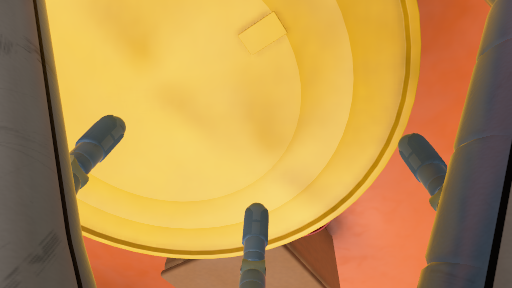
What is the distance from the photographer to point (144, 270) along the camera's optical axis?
559 millimetres

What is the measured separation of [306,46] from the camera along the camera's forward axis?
0.658 ft

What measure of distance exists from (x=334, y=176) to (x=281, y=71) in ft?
0.294

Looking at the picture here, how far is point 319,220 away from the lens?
278 millimetres

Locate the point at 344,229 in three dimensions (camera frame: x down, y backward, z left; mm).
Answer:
(116, -482, -120)

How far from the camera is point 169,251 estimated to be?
0.311 m

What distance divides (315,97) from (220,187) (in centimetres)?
10.0

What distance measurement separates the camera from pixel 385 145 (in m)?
0.235

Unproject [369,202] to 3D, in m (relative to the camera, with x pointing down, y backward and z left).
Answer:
(0.074, -0.451, -0.144)

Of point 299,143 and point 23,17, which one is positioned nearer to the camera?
point 23,17

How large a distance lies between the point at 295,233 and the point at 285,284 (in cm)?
11.9

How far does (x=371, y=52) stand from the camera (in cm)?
20.1

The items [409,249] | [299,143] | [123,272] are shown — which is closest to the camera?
[299,143]

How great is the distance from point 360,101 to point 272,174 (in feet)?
0.264

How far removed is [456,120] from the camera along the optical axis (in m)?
0.376

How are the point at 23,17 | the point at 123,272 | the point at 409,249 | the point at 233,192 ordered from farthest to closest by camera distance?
the point at 123,272, the point at 409,249, the point at 233,192, the point at 23,17

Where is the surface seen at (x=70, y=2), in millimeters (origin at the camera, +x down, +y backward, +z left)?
(-77, -193, 101)

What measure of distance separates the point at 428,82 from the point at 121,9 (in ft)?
0.956

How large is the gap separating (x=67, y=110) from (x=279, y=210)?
0.166 m

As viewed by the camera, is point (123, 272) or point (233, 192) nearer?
point (233, 192)

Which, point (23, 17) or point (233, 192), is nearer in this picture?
point (23, 17)

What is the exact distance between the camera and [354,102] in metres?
0.219

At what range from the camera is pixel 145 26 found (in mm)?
198
